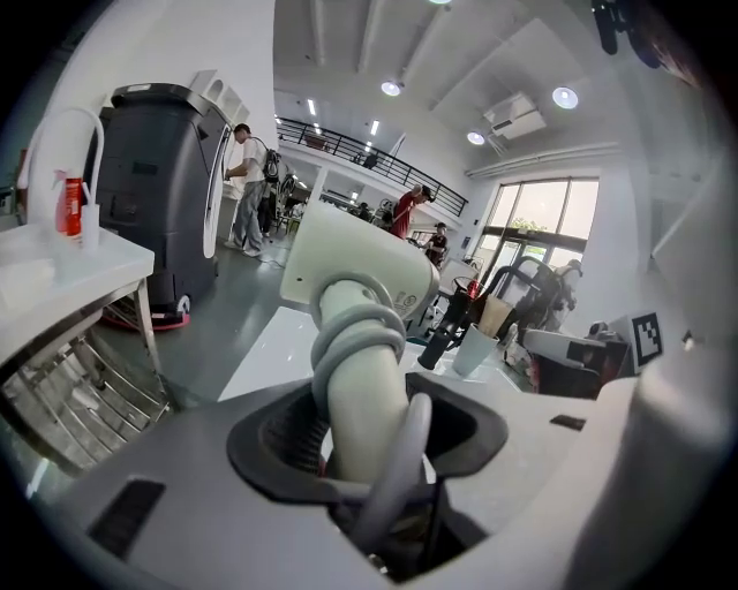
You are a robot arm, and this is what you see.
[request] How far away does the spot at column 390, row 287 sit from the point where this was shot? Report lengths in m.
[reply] 0.121 m
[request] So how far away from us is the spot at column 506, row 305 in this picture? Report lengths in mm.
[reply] 335 mm
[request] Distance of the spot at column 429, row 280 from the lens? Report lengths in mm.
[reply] 130 mm
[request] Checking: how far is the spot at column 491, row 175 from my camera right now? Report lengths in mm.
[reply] 5294 mm
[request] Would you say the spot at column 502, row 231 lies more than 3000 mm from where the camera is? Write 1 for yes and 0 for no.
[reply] 1
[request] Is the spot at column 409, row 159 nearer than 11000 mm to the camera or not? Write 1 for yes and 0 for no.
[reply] 1
